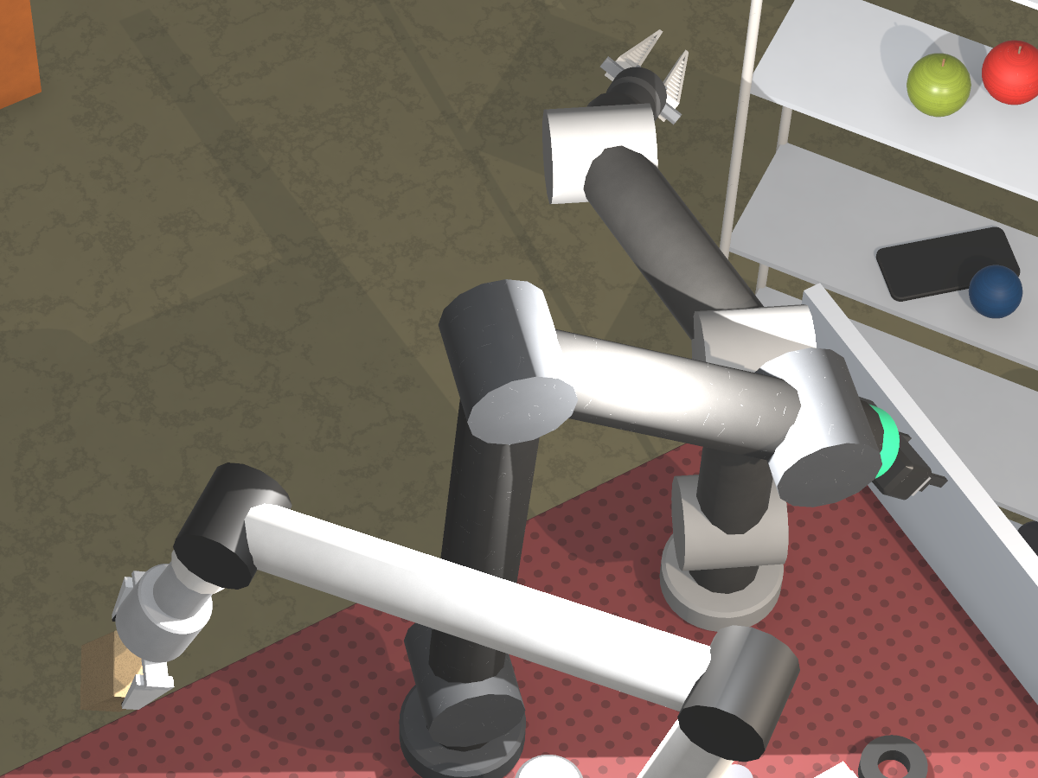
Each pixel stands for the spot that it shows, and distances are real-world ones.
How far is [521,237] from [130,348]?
1.884ft

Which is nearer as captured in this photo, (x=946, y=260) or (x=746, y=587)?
(x=746, y=587)

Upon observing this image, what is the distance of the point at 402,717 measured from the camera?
3341 millimetres

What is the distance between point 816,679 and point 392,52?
6.081ft

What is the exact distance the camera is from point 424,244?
482.8cm

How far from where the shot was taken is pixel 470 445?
2.92 metres

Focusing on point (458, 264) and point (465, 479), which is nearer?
point (465, 479)

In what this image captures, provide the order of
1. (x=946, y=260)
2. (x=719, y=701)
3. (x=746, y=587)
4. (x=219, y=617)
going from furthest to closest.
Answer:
(x=219, y=617)
(x=946, y=260)
(x=746, y=587)
(x=719, y=701)

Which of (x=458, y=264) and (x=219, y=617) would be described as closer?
(x=219, y=617)

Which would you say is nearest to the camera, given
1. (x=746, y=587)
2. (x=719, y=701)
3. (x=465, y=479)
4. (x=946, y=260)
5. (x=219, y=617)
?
(x=719, y=701)

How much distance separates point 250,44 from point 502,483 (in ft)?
7.20

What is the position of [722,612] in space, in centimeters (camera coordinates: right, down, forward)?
(20.3, 22.3, 342.1)

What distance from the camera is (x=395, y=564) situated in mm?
2780

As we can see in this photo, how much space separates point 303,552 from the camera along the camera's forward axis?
281.1cm

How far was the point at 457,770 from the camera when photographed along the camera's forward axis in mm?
3309

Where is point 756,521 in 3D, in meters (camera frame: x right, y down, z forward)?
(0.231, 0.129, 3.338)

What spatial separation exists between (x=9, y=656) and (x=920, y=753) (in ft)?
4.92

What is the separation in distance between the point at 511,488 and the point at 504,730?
39.8 centimetres

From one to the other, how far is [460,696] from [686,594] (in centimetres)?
32.4

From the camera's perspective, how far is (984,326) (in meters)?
4.04

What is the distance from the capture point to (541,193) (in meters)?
4.89

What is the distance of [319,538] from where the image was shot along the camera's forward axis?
2.81 metres

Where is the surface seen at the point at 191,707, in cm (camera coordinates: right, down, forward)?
(-32.2, 31.4, 338.0)
